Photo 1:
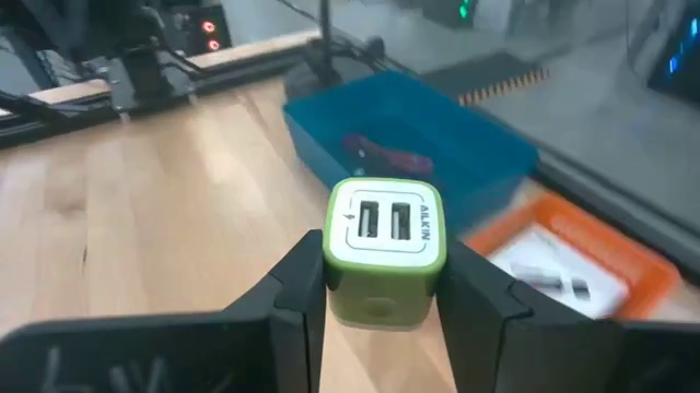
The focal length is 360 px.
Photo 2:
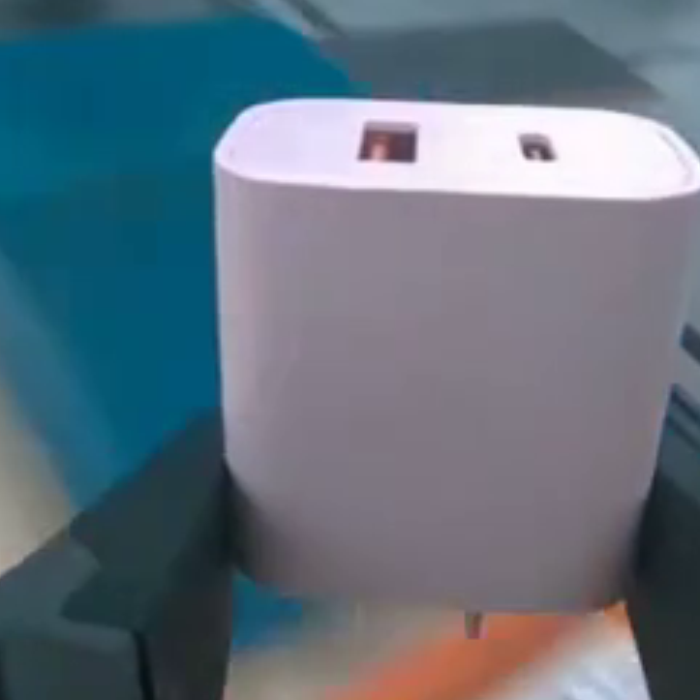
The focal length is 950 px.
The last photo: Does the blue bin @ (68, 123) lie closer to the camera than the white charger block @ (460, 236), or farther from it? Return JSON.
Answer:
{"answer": "farther"}
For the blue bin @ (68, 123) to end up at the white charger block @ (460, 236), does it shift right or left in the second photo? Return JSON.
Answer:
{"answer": "right"}
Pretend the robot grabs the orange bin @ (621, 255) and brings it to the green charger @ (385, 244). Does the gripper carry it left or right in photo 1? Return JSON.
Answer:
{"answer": "left"}
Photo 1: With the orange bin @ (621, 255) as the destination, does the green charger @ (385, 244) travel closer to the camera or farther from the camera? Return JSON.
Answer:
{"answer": "farther"}
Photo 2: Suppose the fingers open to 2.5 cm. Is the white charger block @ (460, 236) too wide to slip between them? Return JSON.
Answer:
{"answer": true}
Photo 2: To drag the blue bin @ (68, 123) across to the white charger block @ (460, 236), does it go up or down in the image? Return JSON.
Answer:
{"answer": "down"}
